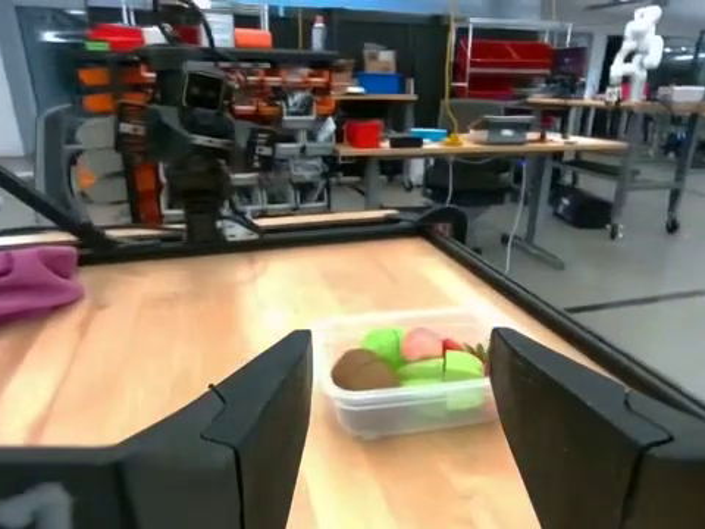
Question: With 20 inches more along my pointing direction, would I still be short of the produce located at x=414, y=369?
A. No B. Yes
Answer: A.

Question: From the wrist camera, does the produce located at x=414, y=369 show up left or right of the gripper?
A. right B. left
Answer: A.

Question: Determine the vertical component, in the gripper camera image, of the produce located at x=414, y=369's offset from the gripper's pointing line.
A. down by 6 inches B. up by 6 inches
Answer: A.

